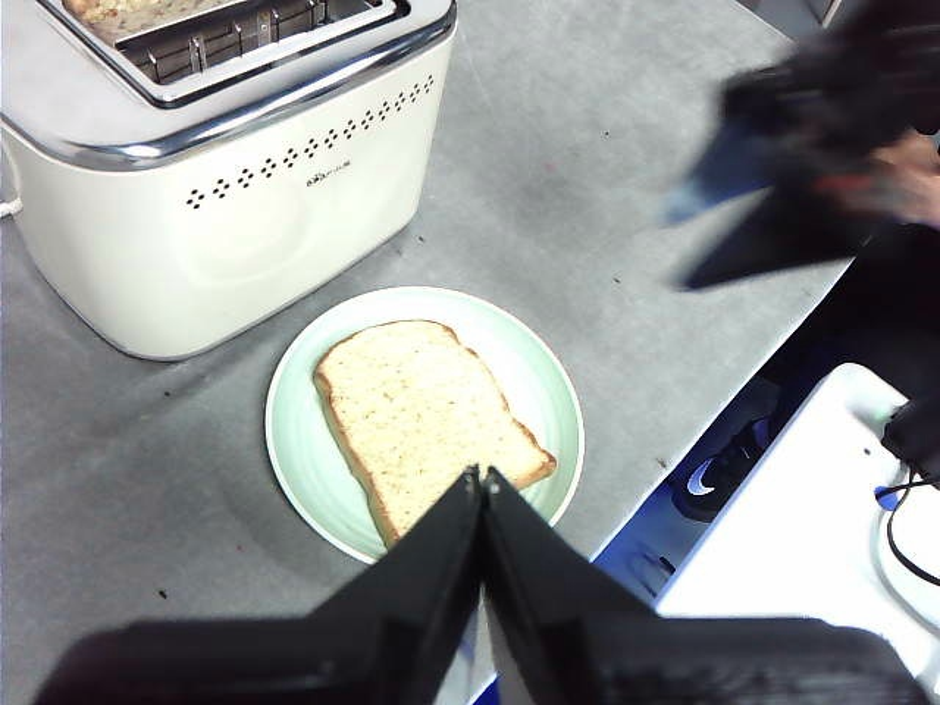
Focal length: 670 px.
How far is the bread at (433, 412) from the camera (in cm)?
45.1
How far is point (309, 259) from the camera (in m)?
0.423
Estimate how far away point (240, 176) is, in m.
0.322
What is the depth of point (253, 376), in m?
0.430
